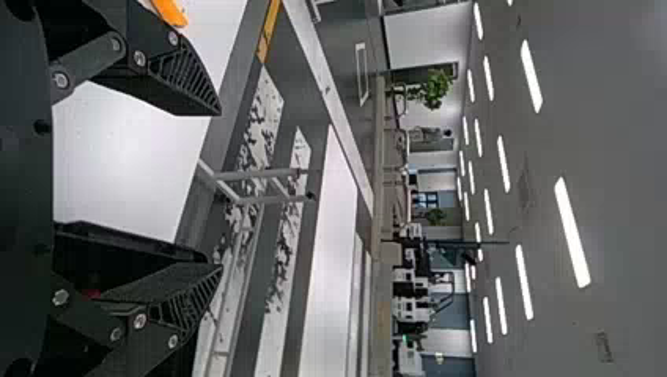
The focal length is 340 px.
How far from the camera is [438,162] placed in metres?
10.64

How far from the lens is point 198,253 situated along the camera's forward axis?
366 millimetres

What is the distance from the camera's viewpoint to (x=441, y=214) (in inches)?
434.64

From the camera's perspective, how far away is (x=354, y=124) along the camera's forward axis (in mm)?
5501

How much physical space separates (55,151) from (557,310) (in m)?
5.24

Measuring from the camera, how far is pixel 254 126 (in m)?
2.32

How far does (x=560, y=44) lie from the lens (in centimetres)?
397.0

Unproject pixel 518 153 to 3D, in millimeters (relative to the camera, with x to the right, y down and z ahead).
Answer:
(3045, -575, 5776)

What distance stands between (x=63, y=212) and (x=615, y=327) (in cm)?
398.1

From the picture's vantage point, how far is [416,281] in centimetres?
911.2

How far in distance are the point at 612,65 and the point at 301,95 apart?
2774 mm

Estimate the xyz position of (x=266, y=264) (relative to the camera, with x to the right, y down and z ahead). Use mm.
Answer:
(-506, 546, 2393)

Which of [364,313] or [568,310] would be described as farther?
[364,313]

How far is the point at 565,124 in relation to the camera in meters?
3.94

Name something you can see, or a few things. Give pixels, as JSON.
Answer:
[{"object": "knife", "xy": [169, 10]}]

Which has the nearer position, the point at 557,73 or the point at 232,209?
the point at 232,209

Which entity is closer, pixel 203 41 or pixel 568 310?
pixel 203 41

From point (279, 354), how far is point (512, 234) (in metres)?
5.31
